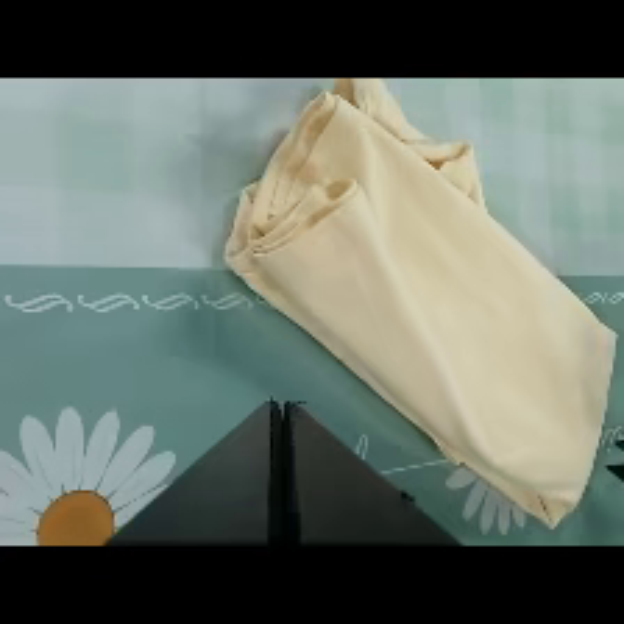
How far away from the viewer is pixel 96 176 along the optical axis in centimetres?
34.5

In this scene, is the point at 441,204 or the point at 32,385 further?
the point at 441,204

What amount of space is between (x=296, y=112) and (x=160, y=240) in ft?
0.407

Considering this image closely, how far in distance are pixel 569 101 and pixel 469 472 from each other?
1.044ft

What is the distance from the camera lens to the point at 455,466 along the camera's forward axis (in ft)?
1.528

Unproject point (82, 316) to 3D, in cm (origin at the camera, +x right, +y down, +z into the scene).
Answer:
(-10.5, -0.3, 33.8)

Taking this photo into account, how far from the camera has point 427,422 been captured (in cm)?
41.7

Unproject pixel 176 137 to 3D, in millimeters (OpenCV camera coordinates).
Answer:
(-63, -102, 370)

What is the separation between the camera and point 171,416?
359mm

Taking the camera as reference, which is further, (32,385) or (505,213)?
(505,213)

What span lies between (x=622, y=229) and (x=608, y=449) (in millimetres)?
191

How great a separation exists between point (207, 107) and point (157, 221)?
0.075m

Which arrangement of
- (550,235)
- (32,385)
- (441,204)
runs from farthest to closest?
(550,235)
(441,204)
(32,385)

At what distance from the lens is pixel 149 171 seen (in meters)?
0.361

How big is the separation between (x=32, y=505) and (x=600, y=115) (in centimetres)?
53.7

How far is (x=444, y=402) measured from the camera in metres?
0.402

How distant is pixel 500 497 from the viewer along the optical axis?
487 mm

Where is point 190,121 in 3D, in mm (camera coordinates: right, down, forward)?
(-56, -113, 375)

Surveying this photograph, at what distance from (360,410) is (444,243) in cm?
11.7

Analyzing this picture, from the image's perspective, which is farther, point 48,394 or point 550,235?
point 550,235

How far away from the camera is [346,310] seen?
14.94 inches

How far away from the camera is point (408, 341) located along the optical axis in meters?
0.386

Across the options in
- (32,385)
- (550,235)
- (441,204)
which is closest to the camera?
(32,385)
